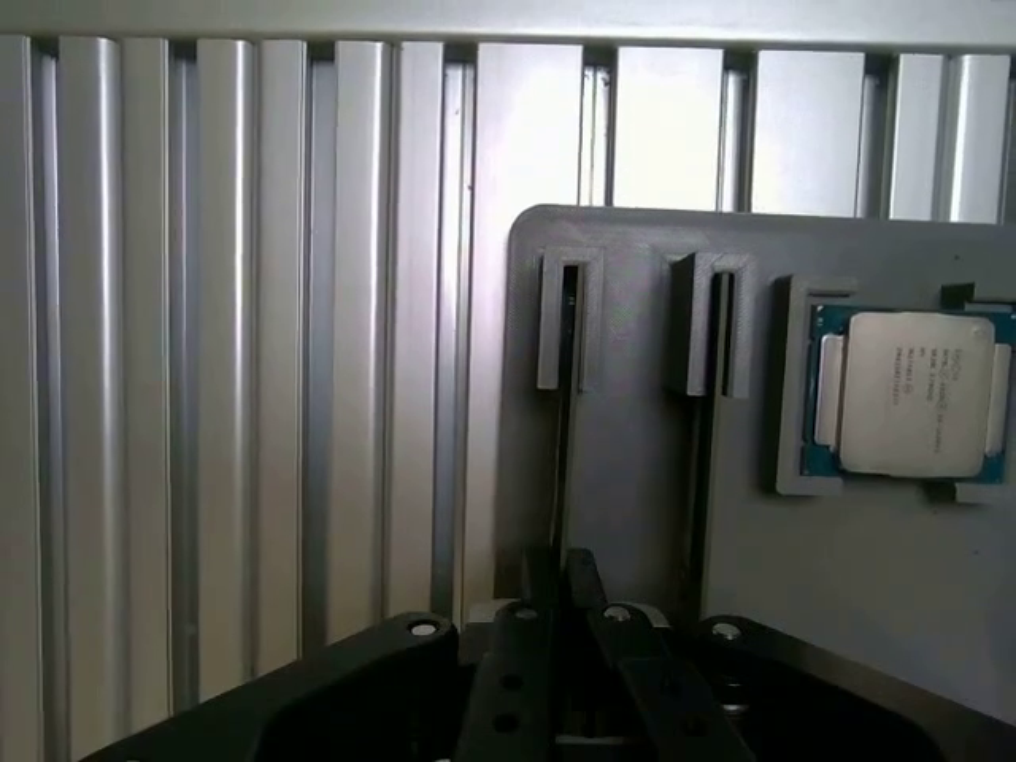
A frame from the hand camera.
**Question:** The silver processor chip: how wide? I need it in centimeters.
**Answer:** 3.8 cm wide.

